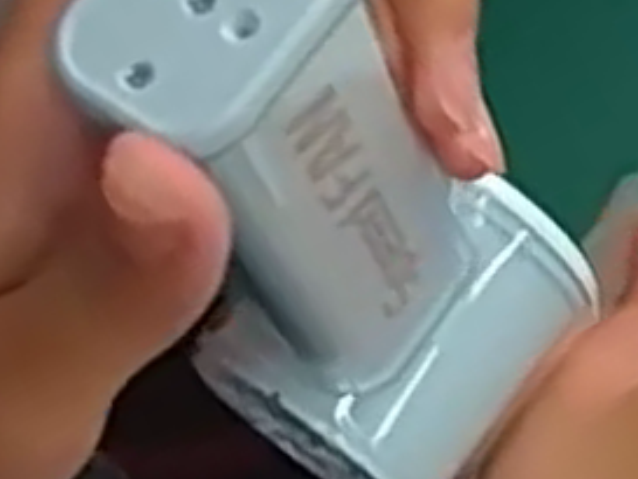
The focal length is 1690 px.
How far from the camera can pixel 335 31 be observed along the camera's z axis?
21.7cm

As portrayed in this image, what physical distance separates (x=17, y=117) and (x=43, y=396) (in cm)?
3.8

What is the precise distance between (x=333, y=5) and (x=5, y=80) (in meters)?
0.048

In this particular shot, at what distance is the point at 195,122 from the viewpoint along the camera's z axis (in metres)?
0.209

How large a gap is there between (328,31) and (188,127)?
22 mm

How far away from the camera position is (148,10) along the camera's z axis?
217 millimetres

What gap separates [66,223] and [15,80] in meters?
0.021

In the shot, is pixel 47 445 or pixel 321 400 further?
pixel 321 400

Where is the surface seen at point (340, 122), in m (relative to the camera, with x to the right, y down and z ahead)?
(0.003, -0.016, 0.233)

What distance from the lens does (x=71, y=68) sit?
215mm

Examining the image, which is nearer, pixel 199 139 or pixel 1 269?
pixel 199 139

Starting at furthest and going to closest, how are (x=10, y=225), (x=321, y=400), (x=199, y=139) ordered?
(x=321, y=400) > (x=10, y=225) > (x=199, y=139)

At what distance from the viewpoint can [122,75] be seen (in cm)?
21.4

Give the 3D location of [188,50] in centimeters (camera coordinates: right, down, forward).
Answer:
(-1.6, -2.4, 21.3)

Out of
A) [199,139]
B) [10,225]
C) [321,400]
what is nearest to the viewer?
[199,139]

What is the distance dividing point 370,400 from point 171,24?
0.350ft

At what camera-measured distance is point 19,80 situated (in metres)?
0.230

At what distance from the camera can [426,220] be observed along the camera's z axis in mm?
279

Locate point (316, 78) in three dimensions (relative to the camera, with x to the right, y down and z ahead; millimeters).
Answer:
(0, -21, 220)

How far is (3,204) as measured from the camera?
0.771ft

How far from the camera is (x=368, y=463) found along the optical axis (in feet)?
1.005
